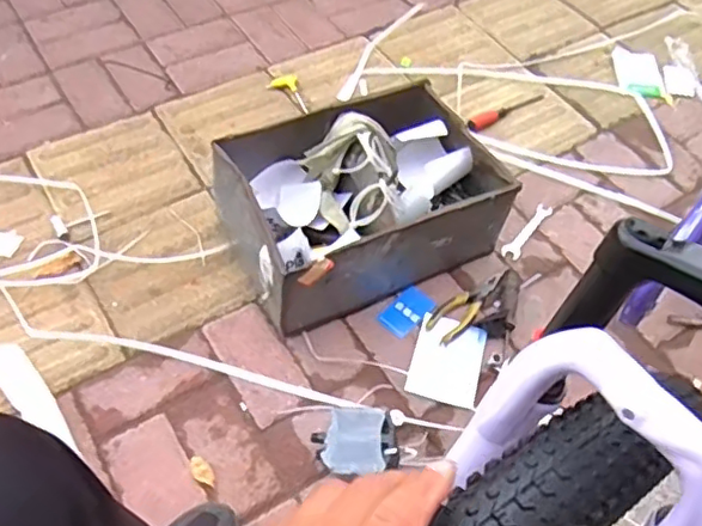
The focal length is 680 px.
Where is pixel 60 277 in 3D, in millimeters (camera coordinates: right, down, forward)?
(-465, 24, 1078)

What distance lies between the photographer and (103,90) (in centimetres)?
136.2

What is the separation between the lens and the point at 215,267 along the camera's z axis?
3.662 ft

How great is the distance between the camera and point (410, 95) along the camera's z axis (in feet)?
3.70

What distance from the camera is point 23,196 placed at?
1.18 m

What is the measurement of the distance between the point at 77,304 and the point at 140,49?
0.66 meters

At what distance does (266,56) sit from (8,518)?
3.968ft

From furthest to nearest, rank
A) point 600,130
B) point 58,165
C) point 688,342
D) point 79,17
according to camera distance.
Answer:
point 79,17, point 600,130, point 58,165, point 688,342

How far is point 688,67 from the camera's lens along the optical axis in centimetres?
150.8

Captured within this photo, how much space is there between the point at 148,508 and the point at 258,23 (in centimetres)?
107.5

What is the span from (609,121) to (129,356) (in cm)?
103.4

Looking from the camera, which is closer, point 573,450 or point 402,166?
point 573,450

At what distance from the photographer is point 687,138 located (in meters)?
1.36

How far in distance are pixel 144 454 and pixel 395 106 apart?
667 millimetres

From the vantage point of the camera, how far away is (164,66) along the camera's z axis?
1.42 meters

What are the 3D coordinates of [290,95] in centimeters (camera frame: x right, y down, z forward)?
(-12.4, -34.2, 137.7)

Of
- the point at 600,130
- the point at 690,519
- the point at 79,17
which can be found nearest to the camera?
the point at 690,519

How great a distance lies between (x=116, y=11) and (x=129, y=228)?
2.167 feet

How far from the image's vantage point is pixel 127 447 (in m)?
0.93

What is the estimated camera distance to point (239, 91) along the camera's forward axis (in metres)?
1.38

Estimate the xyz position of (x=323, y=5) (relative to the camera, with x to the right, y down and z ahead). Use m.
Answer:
(-0.065, -0.607, 1.593)

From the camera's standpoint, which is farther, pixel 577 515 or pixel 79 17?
pixel 79 17

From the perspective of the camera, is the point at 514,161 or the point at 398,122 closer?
the point at 398,122
